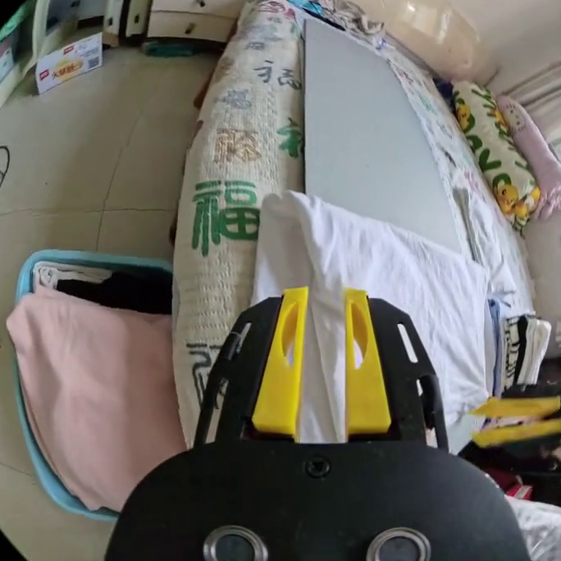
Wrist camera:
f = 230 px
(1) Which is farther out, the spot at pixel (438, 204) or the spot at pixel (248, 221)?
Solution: the spot at pixel (438, 204)
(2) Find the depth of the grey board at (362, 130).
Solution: 48.1 cm
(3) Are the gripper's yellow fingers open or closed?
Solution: The yellow fingers are open, with a gap between them.
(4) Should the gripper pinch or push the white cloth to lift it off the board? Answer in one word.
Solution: Pinch
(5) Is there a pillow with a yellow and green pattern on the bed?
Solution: Yes, there is.
